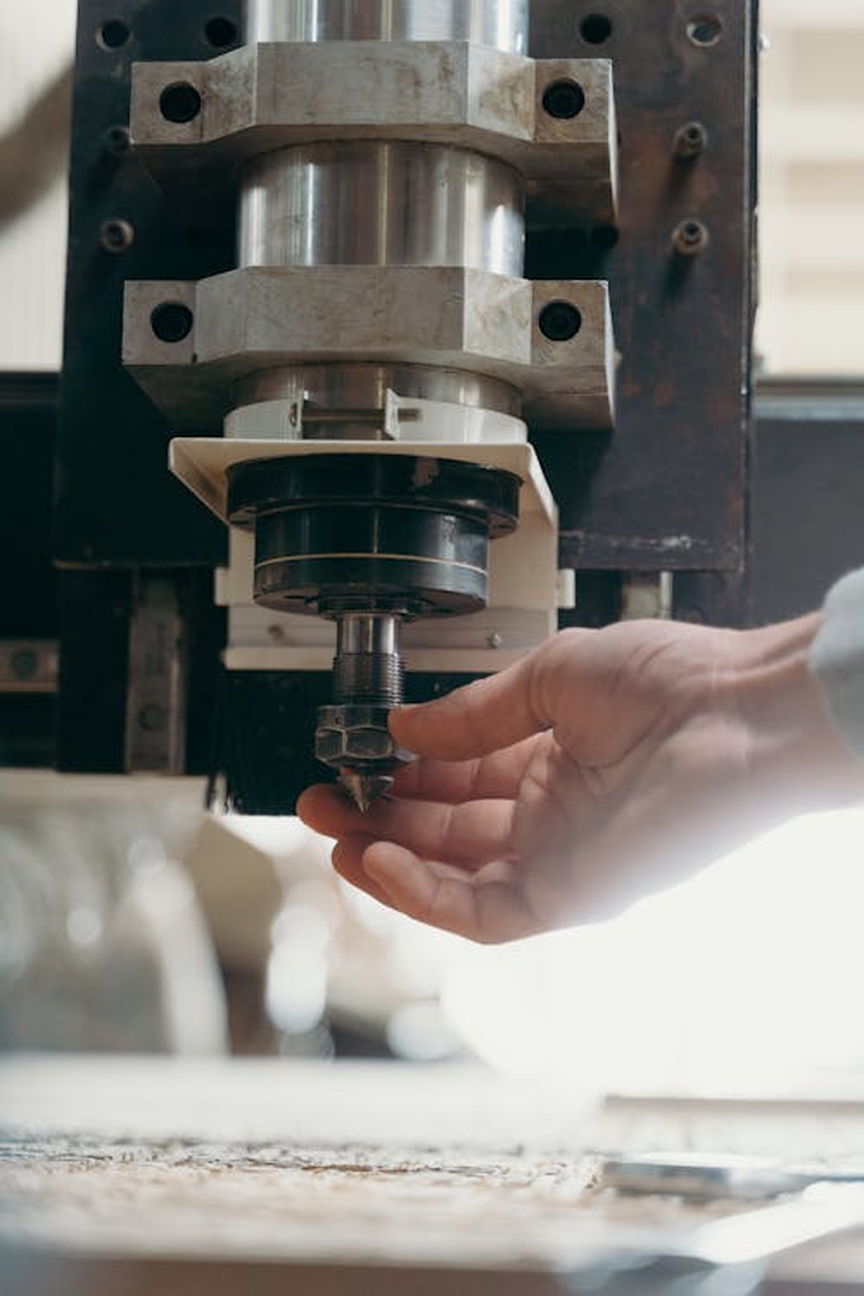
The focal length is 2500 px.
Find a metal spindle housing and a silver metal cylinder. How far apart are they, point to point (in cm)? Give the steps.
Metal spindle housing: pixel (382, 209), depth ≈ 88.2 cm
Silver metal cylinder: pixel (375, 386), depth ≈ 88.0 cm
Difference across the image ≈ 6.2 cm
Depth difference = 88.2 − 88.0 = 0.2 cm
Total distance = √(difference across the image² + depth difference²) = √(6.2² + 0.2²) = 6.2 cm
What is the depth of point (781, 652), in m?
0.881
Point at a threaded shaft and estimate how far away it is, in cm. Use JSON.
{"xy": [368, 660], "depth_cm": 90.2}
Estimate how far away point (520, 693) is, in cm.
91.9
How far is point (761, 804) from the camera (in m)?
0.874
